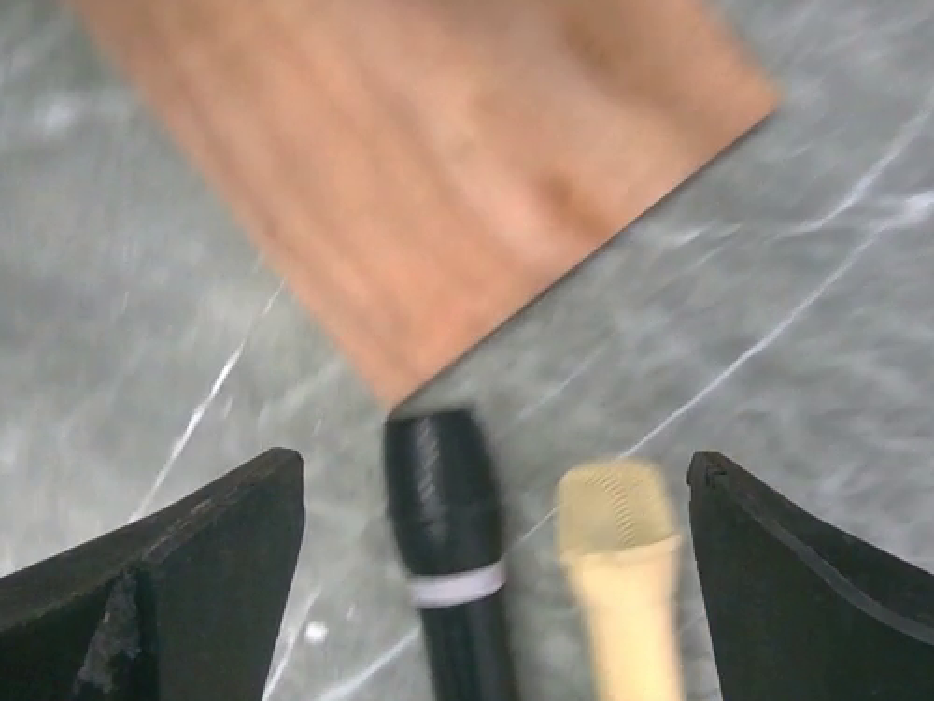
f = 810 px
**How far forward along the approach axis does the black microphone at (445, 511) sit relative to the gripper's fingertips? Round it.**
roughly 7 centimeters

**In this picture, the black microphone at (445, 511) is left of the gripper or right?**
left

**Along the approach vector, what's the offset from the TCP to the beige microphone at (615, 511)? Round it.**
roughly 7 centimeters

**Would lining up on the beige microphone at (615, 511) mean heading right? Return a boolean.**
true

